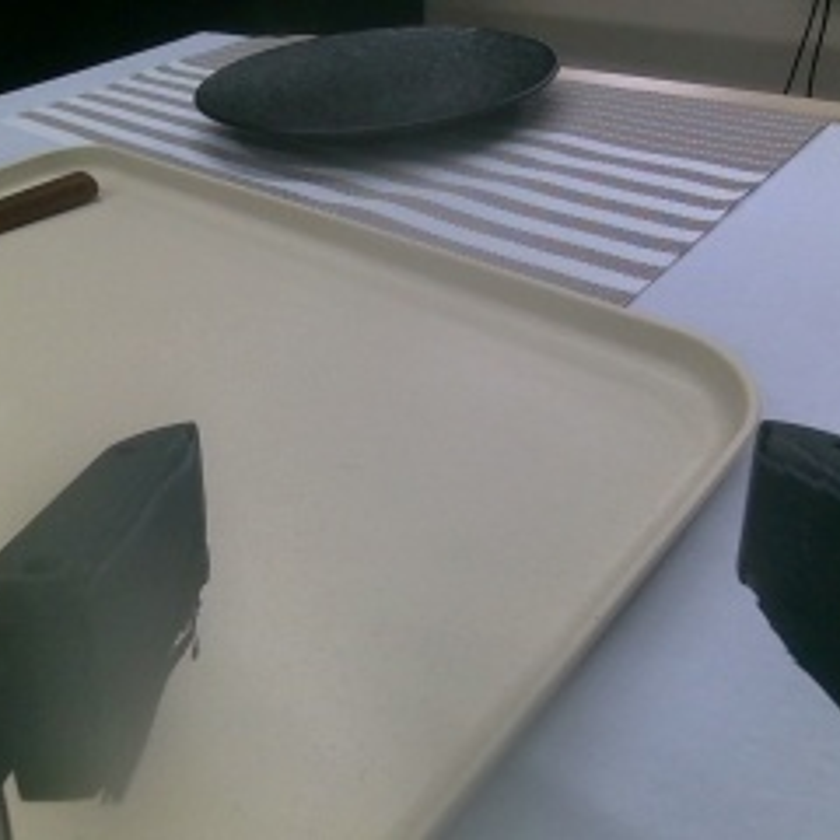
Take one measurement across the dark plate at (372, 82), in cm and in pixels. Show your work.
Actual size ≈ 20.1 cm
Edges: (197, 105), (555, 60)
Apparent size = √((555 − 197)² + (105 − 60)²) = 361 px
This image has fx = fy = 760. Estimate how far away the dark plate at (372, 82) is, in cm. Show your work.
Depth = focal length × actual size ÷ apparent size = 760 × 20.1 ÷ 361 = 42.3 cm
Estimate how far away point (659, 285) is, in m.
0.269
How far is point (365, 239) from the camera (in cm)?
29.5
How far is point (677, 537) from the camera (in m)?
0.180
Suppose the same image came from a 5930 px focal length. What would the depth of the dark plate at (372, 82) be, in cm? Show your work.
Depth = focal length × actual size ÷ apparent size = 5930 × 20.1 ÷ 361 = 330.2 cm
